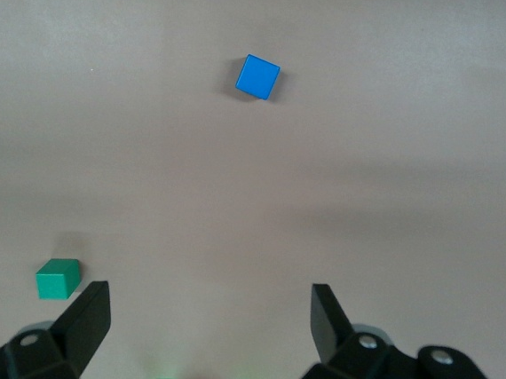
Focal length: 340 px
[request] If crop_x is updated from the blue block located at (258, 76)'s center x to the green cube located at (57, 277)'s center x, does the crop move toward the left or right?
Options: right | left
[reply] left
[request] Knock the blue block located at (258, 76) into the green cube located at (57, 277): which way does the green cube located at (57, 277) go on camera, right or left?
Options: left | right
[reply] left
